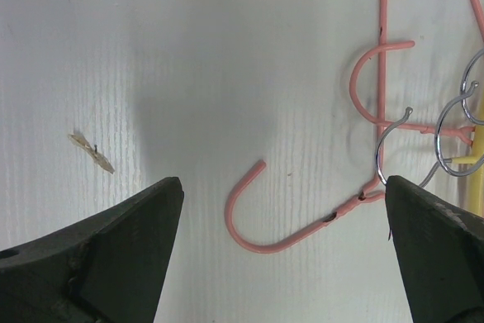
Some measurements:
Q: Is the gap between the fingertips and the small scrap at x=78, y=140 smaller than 30 centimeters?
A: Yes.
